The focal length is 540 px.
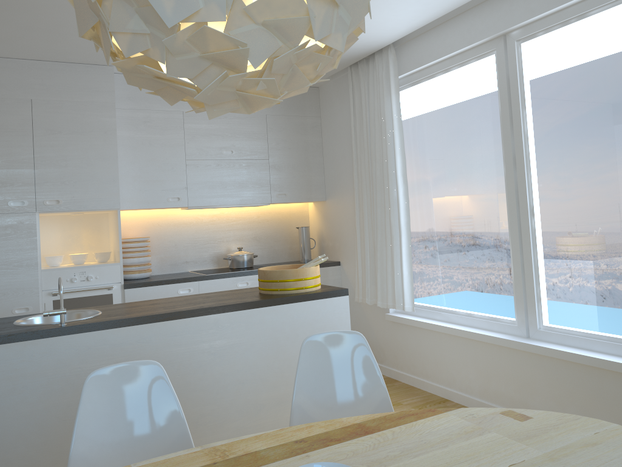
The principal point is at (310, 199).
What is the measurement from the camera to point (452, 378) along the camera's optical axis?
152 inches

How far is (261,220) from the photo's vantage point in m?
5.48

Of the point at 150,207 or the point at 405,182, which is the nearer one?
the point at 405,182

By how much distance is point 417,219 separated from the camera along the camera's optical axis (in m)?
4.30

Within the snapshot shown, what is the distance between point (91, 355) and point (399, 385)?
2.64 metres

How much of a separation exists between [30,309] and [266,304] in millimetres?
2118

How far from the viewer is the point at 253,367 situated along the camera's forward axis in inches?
112

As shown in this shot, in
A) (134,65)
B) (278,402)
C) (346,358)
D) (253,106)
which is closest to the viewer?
(134,65)

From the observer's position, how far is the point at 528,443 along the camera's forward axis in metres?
1.44

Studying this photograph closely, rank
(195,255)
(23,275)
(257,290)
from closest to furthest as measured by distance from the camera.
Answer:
(257,290), (23,275), (195,255)

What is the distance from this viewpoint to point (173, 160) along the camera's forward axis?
471 cm

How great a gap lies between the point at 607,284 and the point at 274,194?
9.88ft

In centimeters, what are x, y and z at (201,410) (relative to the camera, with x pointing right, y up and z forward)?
(-55, -105, 269)

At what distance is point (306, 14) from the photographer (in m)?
0.93

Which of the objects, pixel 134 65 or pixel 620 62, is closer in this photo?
pixel 134 65

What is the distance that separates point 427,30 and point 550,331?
7.35 ft

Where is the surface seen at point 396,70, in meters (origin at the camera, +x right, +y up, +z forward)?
(0.68, 1.03, 4.28)

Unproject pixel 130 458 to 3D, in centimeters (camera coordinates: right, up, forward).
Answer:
(-61, -87, 181)

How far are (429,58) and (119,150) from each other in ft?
8.57

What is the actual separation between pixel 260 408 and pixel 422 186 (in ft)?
7.11

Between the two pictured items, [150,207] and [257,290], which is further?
[150,207]

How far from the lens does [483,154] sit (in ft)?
12.0

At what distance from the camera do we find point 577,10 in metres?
2.97
